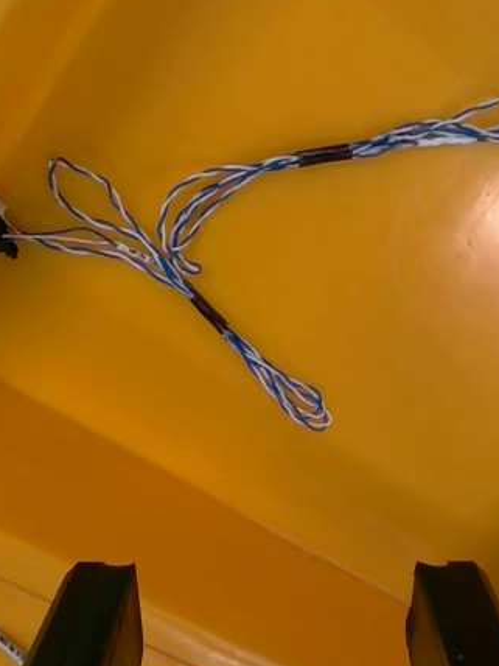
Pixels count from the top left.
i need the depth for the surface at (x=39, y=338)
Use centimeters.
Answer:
23.7 cm
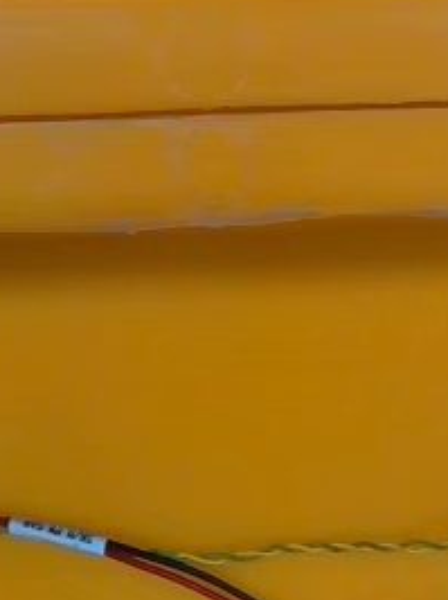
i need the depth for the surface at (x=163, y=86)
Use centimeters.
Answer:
13.6 cm
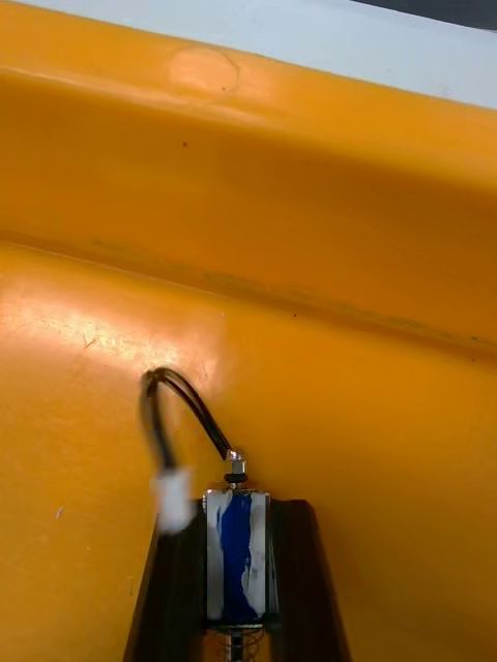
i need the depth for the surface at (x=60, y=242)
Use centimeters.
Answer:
11.8 cm
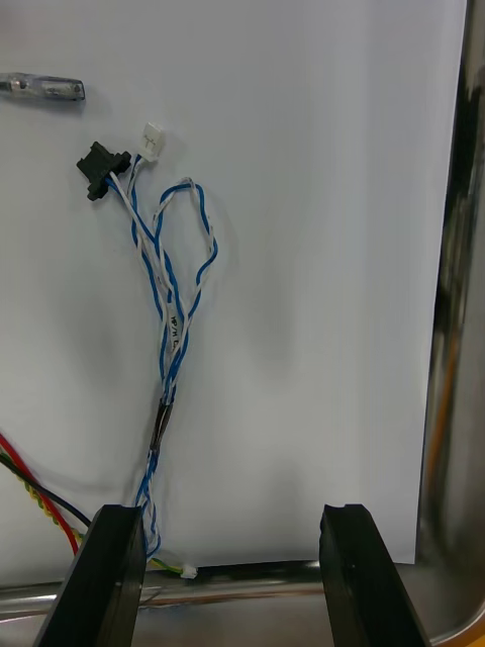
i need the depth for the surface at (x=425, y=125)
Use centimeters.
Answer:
10.7 cm
